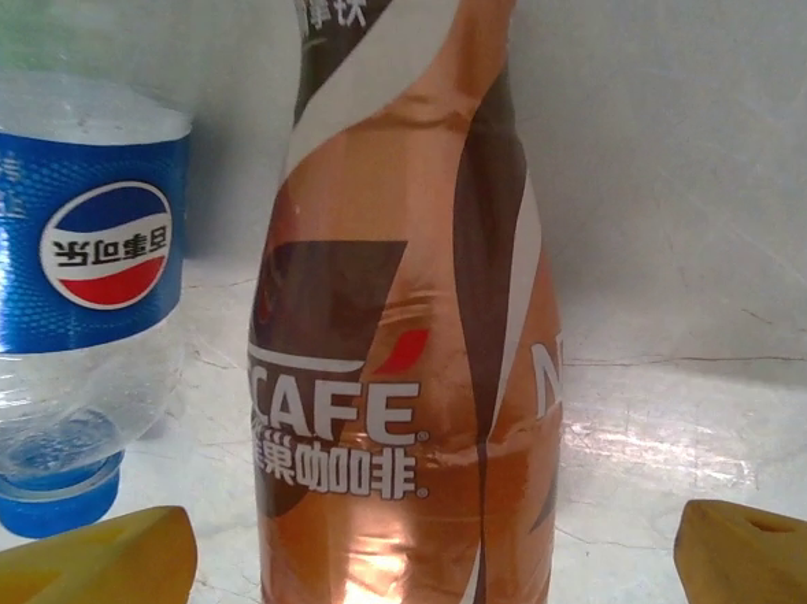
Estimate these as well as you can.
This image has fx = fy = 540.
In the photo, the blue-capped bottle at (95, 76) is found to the left of the gripper.
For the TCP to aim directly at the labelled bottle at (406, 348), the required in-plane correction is 4mm left and 36mm up.
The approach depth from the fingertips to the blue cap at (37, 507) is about 36mm.
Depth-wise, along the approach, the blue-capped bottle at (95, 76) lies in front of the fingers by 80mm.
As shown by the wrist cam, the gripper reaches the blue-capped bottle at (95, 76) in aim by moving up.
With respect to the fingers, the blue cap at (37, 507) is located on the left.
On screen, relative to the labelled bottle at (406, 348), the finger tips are lower.
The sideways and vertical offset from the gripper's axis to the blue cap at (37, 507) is 103mm left and 30mm down.
